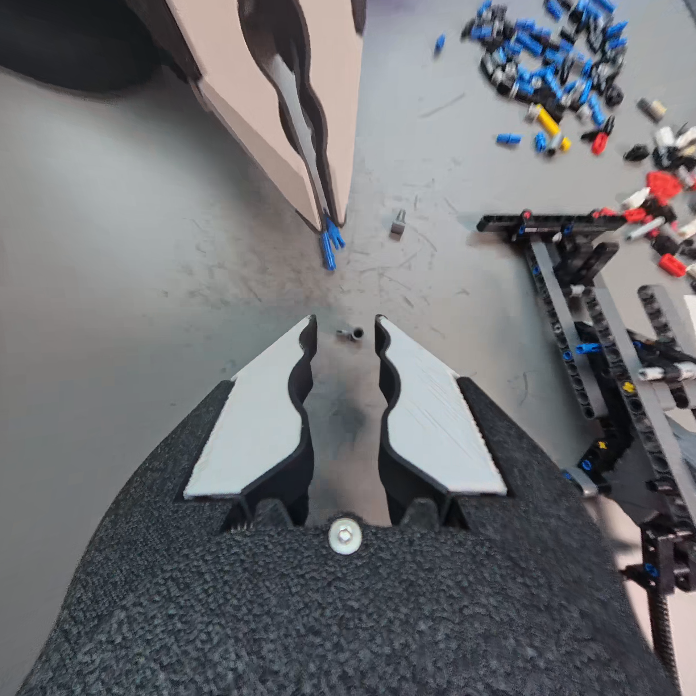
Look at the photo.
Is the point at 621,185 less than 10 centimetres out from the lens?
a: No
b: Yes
a
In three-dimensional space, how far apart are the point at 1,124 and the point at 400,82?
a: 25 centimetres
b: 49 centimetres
a
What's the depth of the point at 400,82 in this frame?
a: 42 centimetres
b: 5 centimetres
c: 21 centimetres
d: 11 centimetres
c
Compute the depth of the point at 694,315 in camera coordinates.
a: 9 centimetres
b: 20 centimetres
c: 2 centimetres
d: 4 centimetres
b
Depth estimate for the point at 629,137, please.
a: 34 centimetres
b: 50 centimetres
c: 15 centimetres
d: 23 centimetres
d
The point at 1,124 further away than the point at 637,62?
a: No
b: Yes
a
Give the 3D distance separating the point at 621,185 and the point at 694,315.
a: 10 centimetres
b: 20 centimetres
a
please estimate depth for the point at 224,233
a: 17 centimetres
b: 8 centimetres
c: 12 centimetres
a
